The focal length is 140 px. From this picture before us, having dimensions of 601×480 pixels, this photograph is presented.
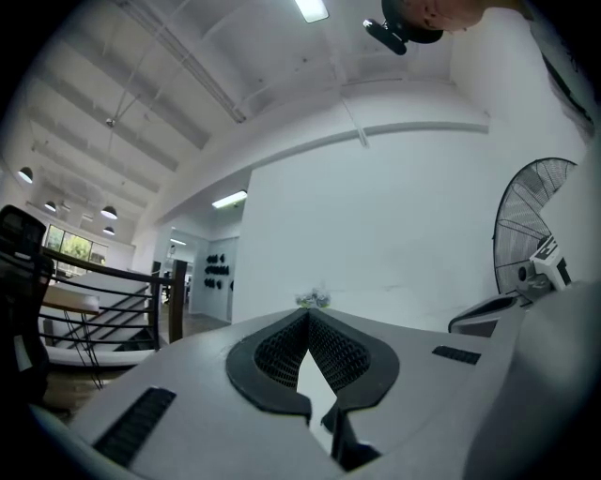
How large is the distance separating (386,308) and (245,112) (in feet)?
8.593

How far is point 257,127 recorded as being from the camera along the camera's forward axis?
56.52 inches

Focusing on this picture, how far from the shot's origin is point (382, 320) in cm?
55.8

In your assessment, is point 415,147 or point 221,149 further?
point 221,149

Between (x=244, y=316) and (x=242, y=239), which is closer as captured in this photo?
(x=244, y=316)

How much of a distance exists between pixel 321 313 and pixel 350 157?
3.437ft

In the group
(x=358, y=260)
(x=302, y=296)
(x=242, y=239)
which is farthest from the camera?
(x=242, y=239)

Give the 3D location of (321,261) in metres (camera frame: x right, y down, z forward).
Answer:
(0.097, 0.119, 0.752)

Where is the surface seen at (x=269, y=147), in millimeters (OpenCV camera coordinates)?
(-312, -852, 1170)

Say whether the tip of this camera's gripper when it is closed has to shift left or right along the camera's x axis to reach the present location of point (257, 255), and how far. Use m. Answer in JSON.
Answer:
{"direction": "left", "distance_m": 0.314}

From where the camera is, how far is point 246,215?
3.548ft

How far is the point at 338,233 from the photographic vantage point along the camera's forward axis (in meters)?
0.761

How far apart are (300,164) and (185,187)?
1.994 meters

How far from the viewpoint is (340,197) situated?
82.0 cm

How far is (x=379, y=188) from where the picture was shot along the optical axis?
2.435ft

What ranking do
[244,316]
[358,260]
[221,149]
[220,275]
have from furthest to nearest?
1. [220,275]
2. [221,149]
3. [244,316]
4. [358,260]

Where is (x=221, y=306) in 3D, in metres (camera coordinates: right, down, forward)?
(-1.914, 1.564, 2.858)

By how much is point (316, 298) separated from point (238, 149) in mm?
1740

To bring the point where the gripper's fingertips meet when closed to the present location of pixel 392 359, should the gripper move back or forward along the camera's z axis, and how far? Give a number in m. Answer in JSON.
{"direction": "back", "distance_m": 0.068}

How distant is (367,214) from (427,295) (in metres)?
0.509

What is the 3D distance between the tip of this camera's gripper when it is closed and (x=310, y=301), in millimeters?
501

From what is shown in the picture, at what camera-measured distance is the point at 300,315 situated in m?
0.095

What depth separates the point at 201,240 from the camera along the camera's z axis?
134.62 inches

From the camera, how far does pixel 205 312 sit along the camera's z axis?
3.009 metres

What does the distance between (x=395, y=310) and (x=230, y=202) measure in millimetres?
3270

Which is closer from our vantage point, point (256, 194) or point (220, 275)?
point (256, 194)

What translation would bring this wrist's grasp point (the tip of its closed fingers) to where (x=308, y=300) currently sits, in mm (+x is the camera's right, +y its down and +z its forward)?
(13, 206, 459)
